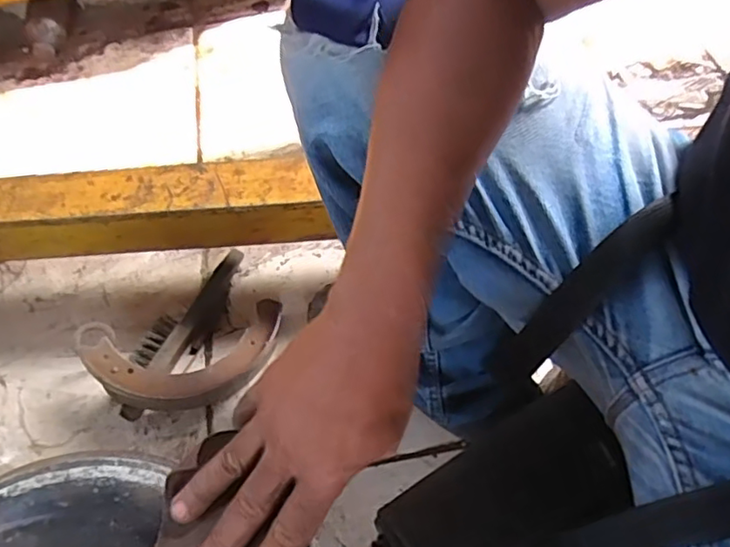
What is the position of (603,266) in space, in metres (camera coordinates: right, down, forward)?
(0.143, -0.004, 0.358)

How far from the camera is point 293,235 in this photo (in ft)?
2.205

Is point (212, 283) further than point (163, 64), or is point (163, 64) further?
point (163, 64)

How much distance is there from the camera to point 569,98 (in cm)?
38.3

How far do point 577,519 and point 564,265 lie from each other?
7.77 inches

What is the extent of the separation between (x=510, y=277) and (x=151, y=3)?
3.183 ft

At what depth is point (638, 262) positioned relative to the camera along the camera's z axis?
0.353 metres

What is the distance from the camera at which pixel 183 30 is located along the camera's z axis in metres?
1.039

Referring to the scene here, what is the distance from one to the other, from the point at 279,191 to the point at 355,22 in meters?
0.285

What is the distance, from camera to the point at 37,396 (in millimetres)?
710

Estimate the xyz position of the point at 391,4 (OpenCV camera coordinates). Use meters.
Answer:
(0.017, -0.170, 0.377)

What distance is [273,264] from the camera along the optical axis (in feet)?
2.601

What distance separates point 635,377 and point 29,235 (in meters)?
0.612

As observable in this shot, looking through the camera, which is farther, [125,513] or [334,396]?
[125,513]

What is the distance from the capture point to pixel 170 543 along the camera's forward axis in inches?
13.25

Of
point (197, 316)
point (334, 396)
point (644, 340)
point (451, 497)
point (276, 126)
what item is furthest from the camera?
point (276, 126)

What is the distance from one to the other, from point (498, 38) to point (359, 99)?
109 mm

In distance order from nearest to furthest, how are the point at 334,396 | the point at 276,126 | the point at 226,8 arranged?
the point at 334,396
the point at 276,126
the point at 226,8

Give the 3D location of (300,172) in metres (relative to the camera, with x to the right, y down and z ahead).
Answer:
(-0.070, -0.109, 0.649)

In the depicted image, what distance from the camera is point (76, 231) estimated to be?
64.8cm

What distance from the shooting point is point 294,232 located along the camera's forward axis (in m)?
0.667

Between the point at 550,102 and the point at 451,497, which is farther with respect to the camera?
the point at 451,497

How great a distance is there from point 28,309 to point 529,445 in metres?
0.642
